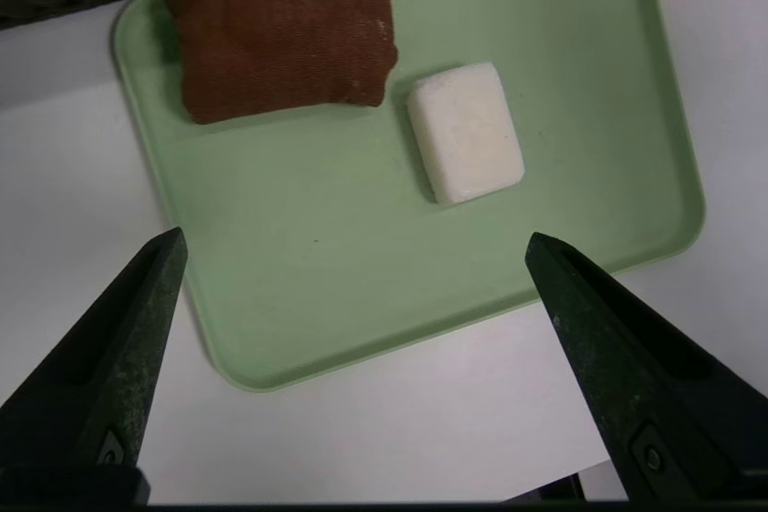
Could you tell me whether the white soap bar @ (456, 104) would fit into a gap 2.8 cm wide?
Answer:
no
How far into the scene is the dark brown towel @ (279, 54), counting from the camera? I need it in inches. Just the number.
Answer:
10.1
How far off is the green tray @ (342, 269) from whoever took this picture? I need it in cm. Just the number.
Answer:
31.7
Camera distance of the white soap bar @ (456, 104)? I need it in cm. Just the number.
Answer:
29.5
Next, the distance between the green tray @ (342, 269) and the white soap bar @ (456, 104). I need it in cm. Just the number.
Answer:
13.1
